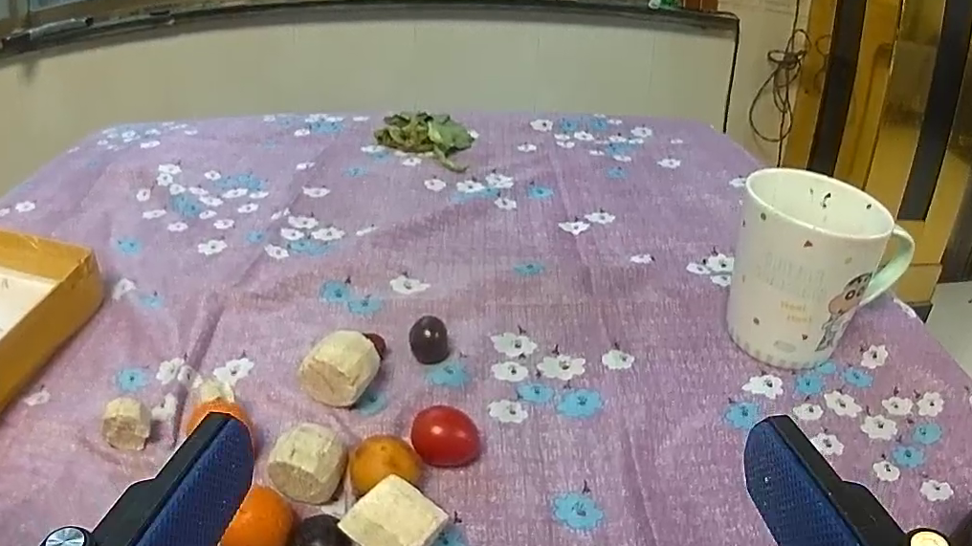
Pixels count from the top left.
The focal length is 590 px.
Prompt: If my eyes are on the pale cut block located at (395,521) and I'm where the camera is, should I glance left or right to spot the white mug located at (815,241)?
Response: Right

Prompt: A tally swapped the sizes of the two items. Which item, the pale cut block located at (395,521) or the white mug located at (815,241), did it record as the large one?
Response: The pale cut block

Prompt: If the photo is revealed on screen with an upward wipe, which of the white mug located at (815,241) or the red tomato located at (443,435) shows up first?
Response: The red tomato

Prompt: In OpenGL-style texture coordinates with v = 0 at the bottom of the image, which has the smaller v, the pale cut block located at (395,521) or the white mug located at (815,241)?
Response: The pale cut block

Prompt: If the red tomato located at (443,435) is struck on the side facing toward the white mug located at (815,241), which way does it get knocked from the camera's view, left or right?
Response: Left

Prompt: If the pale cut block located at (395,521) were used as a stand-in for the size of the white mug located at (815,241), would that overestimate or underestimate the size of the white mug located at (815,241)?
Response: Underestimate

